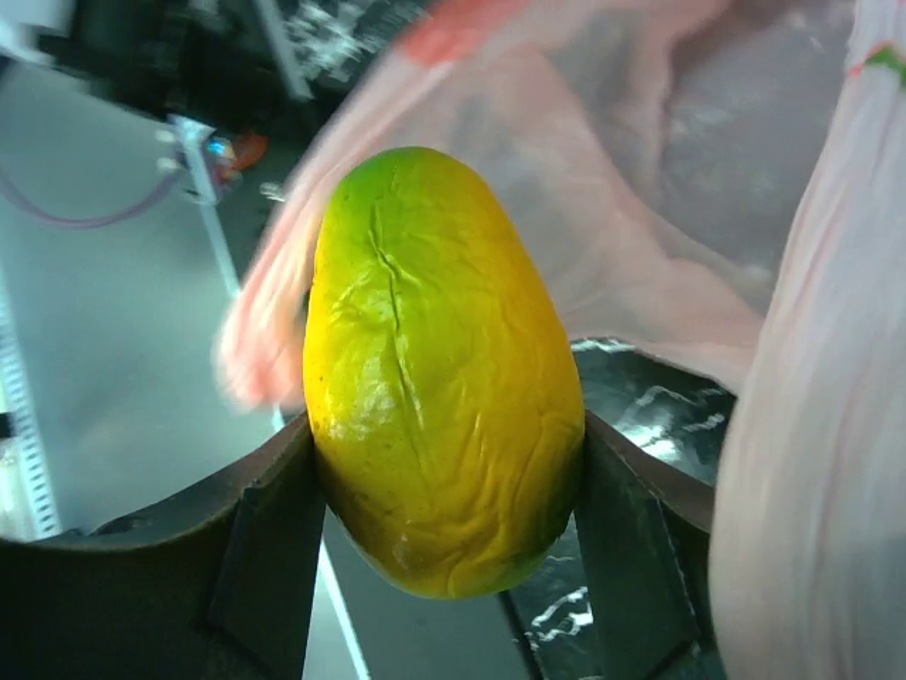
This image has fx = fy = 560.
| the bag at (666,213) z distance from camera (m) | 0.290 |
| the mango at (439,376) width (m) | 0.057 |
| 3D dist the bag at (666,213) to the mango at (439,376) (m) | 0.229 |
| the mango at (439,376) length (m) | 0.099 |
